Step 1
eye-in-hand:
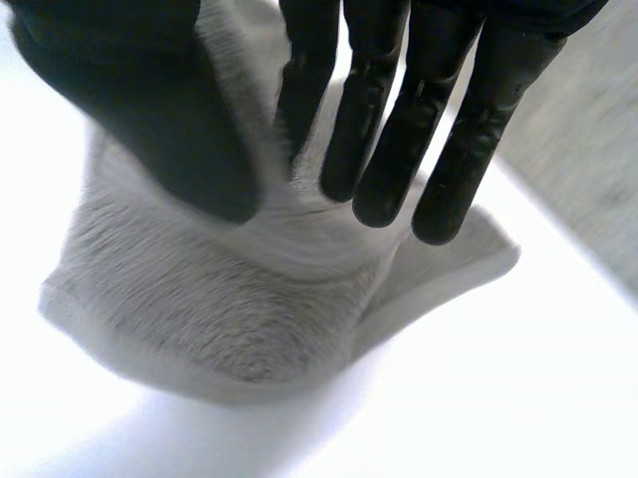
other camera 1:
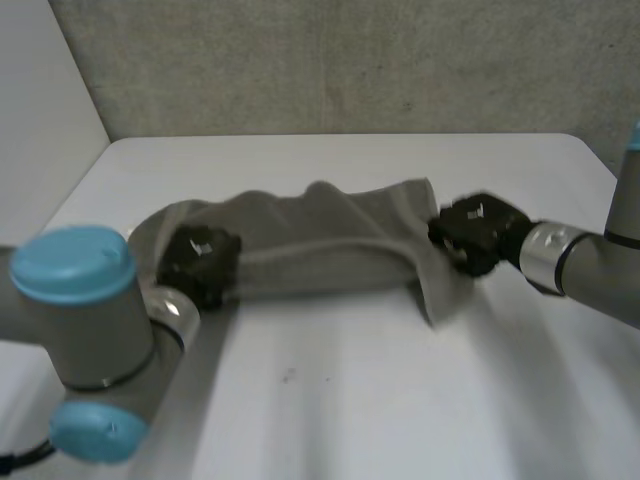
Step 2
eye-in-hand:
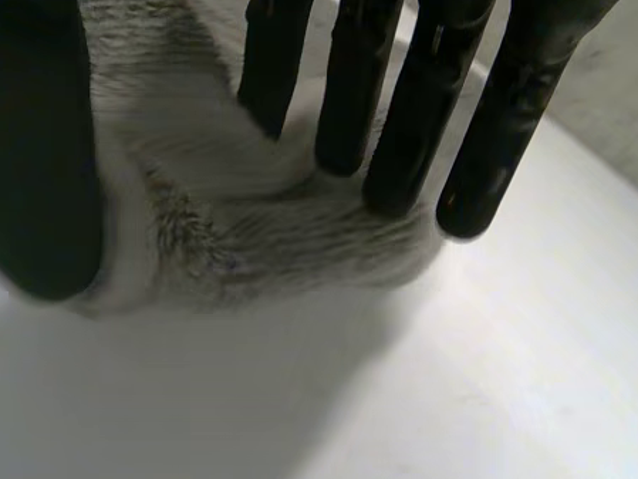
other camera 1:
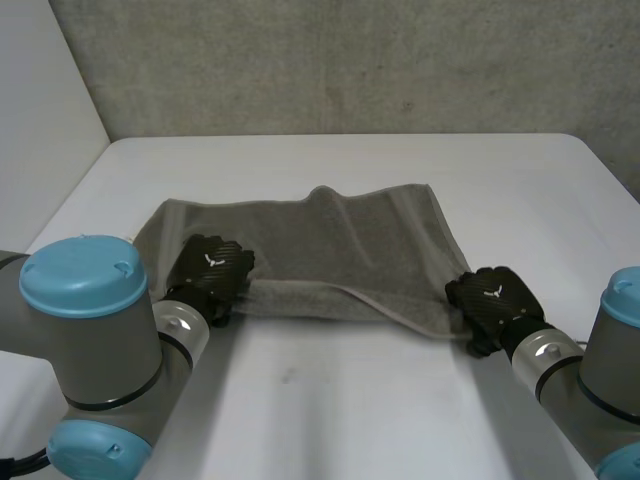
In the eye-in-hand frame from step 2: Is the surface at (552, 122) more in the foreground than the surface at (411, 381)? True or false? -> false
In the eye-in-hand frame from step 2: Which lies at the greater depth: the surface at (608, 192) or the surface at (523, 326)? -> the surface at (608, 192)
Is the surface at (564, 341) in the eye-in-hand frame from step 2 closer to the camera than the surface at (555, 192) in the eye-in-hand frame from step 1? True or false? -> true
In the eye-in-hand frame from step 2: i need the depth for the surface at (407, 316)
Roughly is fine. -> 35 centimetres
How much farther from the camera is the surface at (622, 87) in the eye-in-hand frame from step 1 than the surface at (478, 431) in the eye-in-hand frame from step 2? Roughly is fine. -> 17 centimetres
